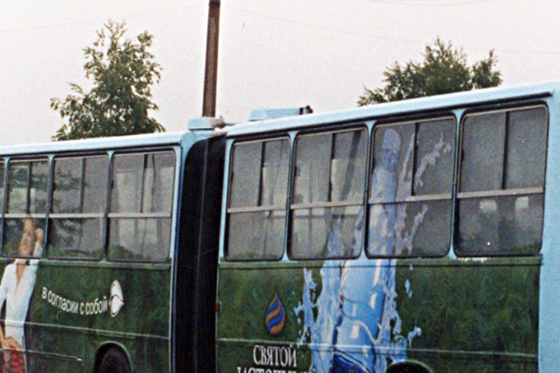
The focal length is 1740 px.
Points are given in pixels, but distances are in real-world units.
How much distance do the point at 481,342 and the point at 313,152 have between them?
2.97 m

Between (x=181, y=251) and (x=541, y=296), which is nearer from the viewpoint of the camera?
(x=541, y=296)

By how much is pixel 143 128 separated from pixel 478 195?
43.5 metres

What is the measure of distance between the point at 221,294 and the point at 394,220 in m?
2.89

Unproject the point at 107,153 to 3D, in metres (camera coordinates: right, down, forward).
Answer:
(-1.66, -0.31, 16.85)

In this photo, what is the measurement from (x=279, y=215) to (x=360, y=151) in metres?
1.35

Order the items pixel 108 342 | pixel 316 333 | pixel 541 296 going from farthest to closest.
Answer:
pixel 108 342
pixel 316 333
pixel 541 296

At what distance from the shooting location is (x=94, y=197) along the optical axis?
17011 mm

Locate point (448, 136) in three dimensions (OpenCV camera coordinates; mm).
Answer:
(1160, -349, 11961)

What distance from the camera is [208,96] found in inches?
1252

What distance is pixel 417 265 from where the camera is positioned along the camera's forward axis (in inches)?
478

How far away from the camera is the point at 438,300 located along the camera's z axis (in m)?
11.8

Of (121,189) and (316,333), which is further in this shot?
(121,189)

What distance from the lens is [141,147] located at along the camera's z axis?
1625cm

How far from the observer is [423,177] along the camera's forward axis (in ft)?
40.1

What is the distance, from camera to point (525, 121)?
11.1 meters

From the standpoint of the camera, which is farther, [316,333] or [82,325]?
[82,325]

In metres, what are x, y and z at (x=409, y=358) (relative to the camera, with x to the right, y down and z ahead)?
(0.90, 1.21, 12.16)

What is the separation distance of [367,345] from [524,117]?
242 centimetres

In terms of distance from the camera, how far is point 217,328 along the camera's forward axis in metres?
15.0

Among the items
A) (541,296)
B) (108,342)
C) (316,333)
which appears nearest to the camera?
(541,296)

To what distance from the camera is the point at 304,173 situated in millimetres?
13887

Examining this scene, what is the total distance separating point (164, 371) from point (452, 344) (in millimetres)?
4450
